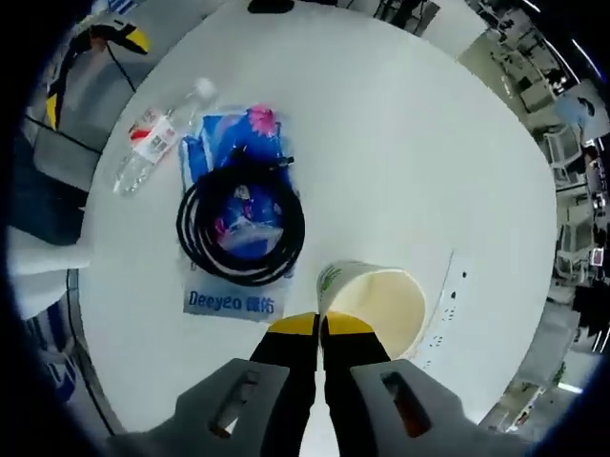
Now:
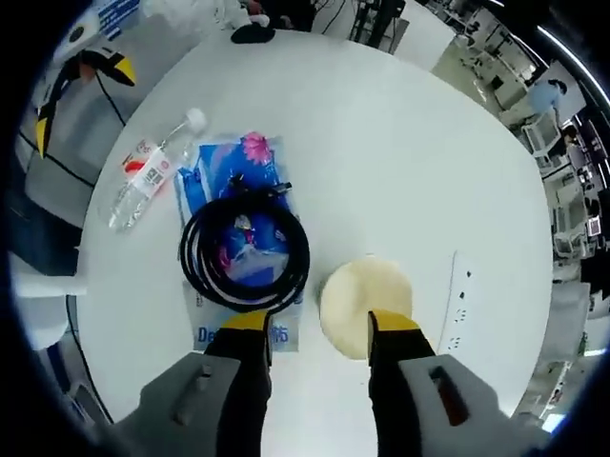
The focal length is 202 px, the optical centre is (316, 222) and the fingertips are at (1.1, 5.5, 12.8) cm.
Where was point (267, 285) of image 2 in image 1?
[259, 256]
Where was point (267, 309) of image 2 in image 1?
[257, 281]
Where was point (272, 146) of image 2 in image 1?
[279, 119]
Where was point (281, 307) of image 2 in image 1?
[271, 280]
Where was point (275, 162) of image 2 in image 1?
[281, 136]
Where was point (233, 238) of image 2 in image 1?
[230, 208]
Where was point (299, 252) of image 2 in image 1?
[294, 227]
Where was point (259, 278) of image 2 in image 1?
[252, 249]
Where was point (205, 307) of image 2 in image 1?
[198, 272]
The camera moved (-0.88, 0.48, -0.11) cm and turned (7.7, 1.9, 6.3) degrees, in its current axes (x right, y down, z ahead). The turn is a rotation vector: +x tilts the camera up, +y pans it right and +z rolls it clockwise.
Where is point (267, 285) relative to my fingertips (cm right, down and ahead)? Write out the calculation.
Same point in image 1: (259, 256)
Lens distortion: too large to triangulate
Estimated depth ~ 14.5 cm
Right of the camera ~ -3.7 cm
Down from the camera ~ 4.8 cm
From the fingertips = (right, down, depth) - fingertips = (-3.7, 4.8, 14.5) - (1.1, 5.5, 12.8) = (-4.8, -0.7, 1.7) cm
Between the fingers? no
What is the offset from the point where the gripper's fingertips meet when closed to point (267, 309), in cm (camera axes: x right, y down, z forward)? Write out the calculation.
Same point in image 1: (257, 281)
Lens distortion: small
Without the rotation = (257, 281) rotated by (-7.7, -1.9, -6.3) degrees = (255, 320)
Parallax in x = 255 - 267 = -12 px
Pixels from centre = 255 - 316 = -61 px
Depth = (focal length * move right - pixels from centre * move ahead) / parallax = (202 * (-0.88) - (-61) * (-0.11)) / (-12) = (-177.76 - 6.71) / (-12) = -184.47 / (-12) = 15.4 cm
Right of the camera ~ -4.0 cm
Down from the camera ~ 7.4 cm
From the fingertips = (right, down, depth) - fingertips = (-4.0, 7.4, 15.4) - (1.1, 5.5, 12.8) = (-5.1, 1.9, 2.6) cm
Between the fingers? no
